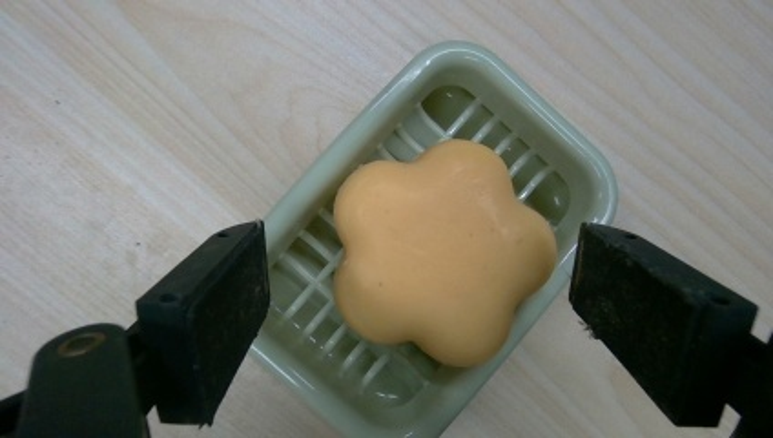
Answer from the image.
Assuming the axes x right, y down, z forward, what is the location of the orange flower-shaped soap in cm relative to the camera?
[1.4, 0.8, 10.5]
